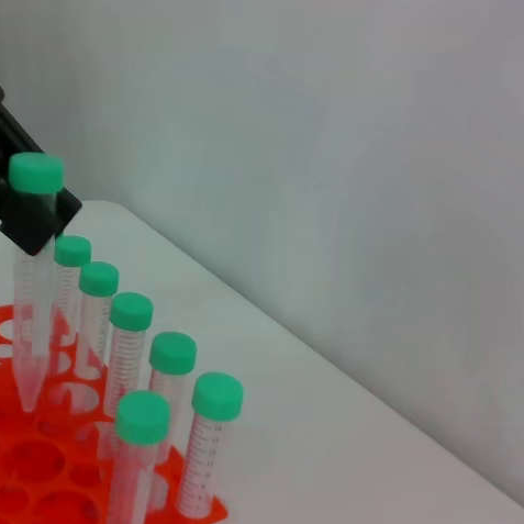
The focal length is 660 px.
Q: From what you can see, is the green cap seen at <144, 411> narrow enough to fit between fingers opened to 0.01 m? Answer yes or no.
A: no
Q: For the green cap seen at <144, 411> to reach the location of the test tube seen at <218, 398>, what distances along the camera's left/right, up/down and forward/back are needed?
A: right: 0.030 m; up: 0.000 m; forward: 0.023 m
